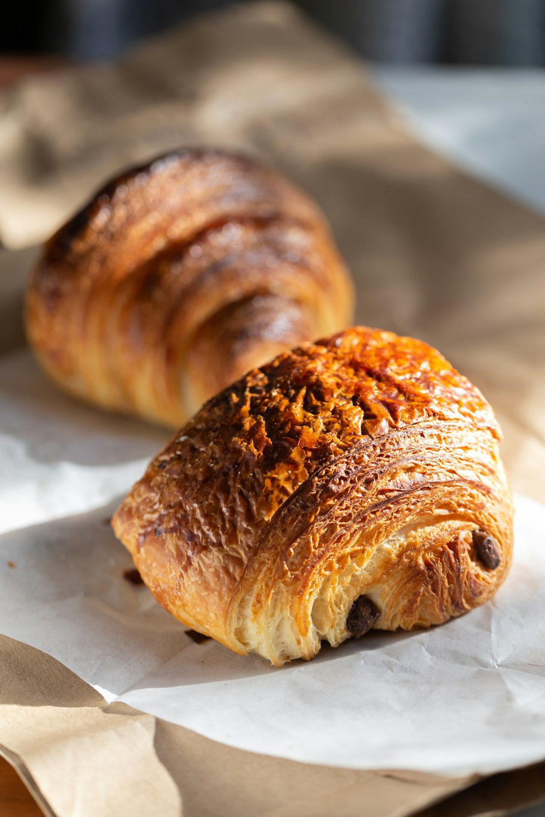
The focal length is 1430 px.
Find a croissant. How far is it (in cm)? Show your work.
Location: (325, 501)
Opposite edges: (135, 560), (498, 442)
Size in pixels = √((498 - 135)² + (560 - 442)²) = 382 px
Real size ≈ 10.5 cm
Distance from the camera = focal length · real size / size in pixels = 1430 · 10.5 / 382 = 39.3 cm
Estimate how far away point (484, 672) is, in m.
0.385
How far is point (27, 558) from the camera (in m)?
0.451
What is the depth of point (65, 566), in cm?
44.8
